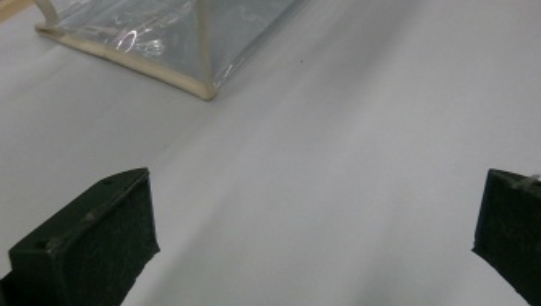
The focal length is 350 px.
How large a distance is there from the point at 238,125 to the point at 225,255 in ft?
0.311

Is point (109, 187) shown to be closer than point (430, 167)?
Yes

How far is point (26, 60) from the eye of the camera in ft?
1.039

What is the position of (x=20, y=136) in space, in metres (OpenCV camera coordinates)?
(-0.183, -0.012, 0.262)

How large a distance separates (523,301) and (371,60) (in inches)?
7.53

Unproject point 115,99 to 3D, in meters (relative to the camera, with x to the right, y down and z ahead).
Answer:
(-0.120, -0.041, 0.277)

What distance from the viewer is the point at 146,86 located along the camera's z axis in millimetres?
283

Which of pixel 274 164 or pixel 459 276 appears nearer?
pixel 459 276

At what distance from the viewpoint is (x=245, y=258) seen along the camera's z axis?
0.633 ft

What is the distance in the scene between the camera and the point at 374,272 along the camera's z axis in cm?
18.2

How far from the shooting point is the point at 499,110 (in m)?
0.239

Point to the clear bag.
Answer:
[175, 20]

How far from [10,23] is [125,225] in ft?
1.260

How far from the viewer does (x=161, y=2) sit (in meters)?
0.355

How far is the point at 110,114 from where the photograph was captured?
0.268 m

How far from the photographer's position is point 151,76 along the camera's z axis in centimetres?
28.9

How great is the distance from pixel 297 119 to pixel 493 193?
17.4 cm

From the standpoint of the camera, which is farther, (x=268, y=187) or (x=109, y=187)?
(x=268, y=187)
